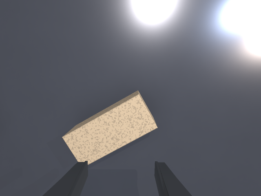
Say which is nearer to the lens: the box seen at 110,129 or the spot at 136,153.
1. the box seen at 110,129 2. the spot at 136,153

1.

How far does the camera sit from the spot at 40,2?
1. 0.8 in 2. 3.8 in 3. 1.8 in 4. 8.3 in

4.

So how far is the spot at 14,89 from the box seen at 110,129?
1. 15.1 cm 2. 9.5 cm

1.

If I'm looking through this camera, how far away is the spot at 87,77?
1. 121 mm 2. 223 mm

2.

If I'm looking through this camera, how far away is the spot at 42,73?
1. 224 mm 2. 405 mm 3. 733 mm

1.

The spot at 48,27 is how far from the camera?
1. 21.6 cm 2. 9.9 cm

1.

